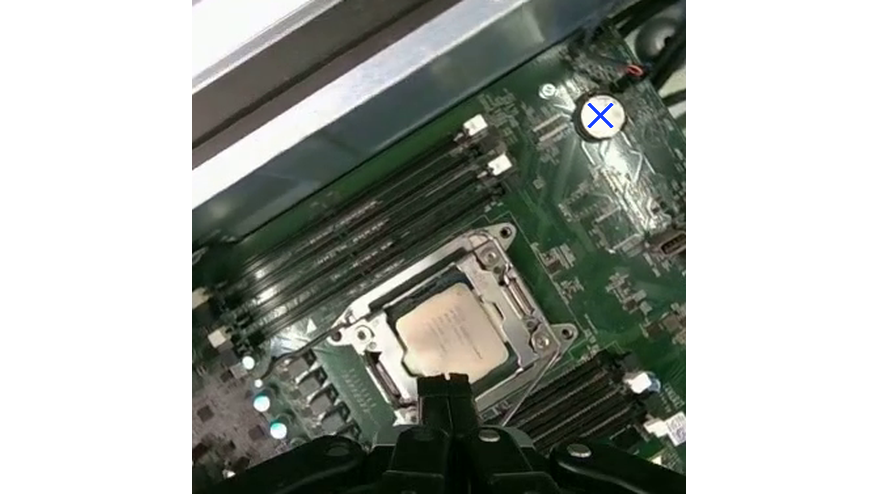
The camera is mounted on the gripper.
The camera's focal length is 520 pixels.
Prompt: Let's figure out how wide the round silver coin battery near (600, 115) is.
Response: I'd put it at 2.3 centimetres.

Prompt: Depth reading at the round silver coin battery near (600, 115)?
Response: The round silver coin battery near (600, 115) sits about 24.0 centimetres away.

